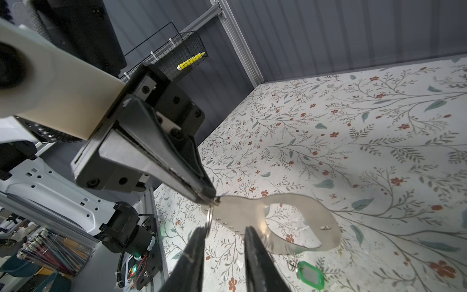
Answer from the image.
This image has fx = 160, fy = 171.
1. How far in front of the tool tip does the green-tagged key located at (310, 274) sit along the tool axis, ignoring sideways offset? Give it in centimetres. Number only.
6.5
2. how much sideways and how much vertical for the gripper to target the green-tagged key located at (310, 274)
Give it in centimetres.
right: 12.3, then down: 17.4
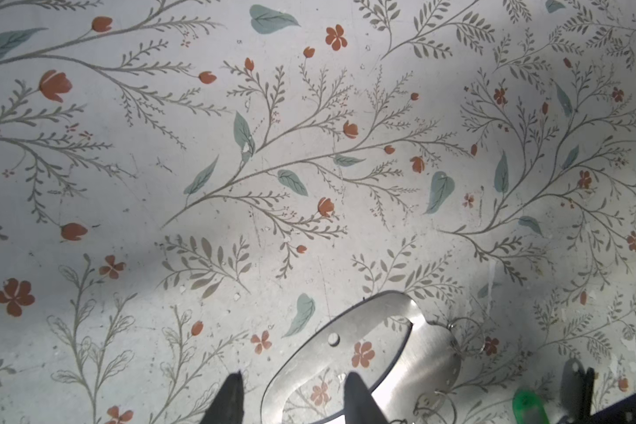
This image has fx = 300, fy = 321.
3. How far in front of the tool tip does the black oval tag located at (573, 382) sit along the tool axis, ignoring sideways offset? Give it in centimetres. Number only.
9.5
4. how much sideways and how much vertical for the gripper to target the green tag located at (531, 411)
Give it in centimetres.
right: 18.2, then down: 13.1
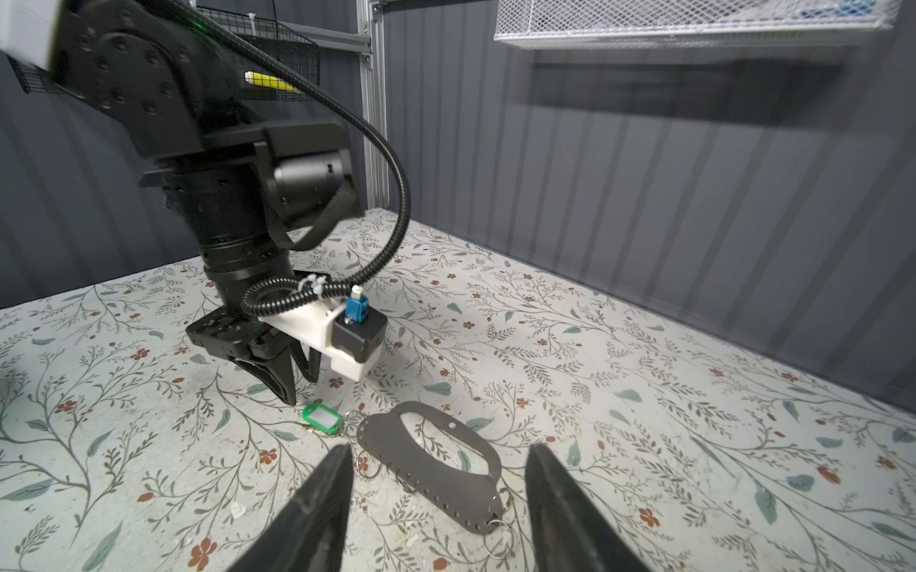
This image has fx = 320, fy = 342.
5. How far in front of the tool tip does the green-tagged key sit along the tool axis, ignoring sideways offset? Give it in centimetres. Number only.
17.9
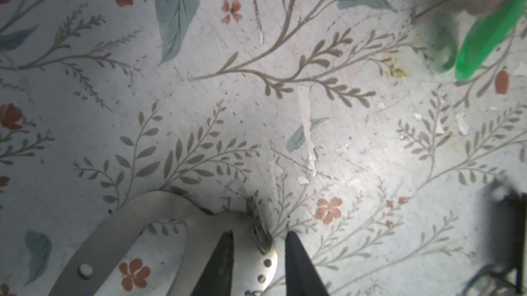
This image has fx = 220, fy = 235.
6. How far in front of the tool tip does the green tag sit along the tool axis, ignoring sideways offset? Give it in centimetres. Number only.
2.1
